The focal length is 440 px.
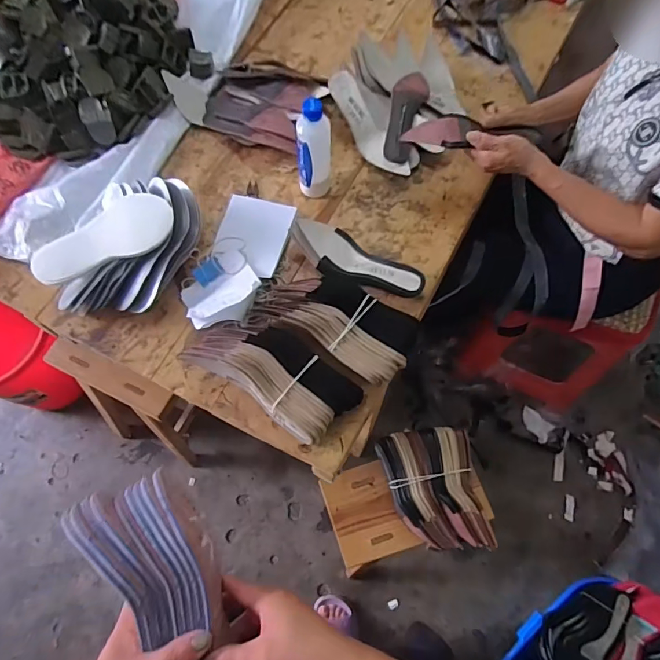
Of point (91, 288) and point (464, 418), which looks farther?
point (464, 418)

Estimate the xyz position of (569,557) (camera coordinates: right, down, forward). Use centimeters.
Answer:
(71.0, 68.2, 122.2)

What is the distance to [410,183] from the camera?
933mm

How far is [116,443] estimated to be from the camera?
4.484 feet

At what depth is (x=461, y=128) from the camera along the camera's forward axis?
81.4 centimetres

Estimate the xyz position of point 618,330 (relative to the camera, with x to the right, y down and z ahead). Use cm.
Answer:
(64.2, 1.3, 100.8)

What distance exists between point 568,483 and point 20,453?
174.1 cm

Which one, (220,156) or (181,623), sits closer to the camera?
(181,623)

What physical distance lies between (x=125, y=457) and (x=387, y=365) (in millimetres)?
1069

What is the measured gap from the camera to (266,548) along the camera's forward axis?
1.239m

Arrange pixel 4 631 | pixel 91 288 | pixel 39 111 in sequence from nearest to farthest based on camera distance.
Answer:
pixel 91 288 → pixel 39 111 → pixel 4 631

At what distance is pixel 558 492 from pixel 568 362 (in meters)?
0.409

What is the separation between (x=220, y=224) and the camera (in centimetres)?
88.2

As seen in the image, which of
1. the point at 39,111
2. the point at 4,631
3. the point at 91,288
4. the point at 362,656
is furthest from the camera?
the point at 4,631

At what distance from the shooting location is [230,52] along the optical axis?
1.072 m

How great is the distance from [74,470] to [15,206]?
85.5 cm

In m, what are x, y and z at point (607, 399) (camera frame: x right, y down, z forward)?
(0.879, 0.236, 1.398)

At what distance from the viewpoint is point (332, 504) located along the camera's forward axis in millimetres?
872

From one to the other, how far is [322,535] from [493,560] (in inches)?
20.01

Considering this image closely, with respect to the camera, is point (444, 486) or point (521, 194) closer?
point (444, 486)

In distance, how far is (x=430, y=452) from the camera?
0.875 metres

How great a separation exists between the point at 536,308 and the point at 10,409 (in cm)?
161.7

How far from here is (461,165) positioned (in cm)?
95.0
